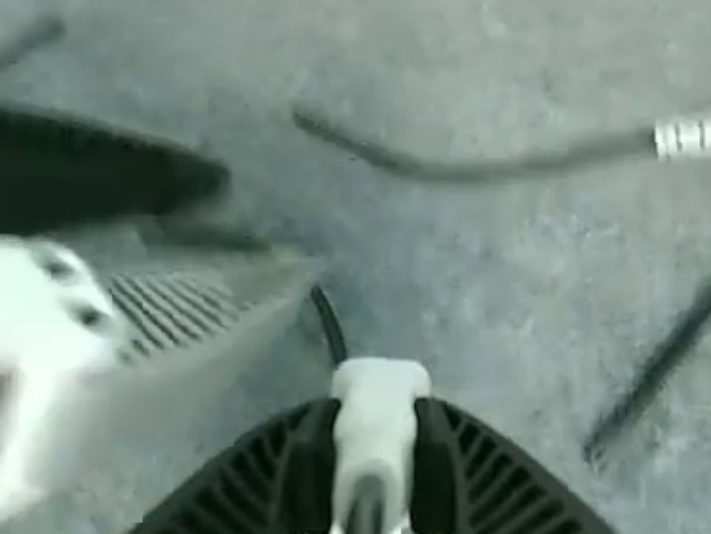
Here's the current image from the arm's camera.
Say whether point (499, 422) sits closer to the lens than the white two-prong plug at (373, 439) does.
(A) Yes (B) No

B

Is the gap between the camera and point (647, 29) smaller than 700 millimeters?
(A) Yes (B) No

A

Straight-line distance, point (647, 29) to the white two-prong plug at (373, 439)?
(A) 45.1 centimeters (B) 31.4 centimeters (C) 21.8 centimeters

C

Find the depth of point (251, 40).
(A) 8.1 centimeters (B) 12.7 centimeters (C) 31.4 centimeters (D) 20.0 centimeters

C

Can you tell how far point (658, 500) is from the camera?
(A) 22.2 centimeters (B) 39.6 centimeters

A

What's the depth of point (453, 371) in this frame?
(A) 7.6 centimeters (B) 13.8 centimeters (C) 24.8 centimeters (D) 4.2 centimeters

C

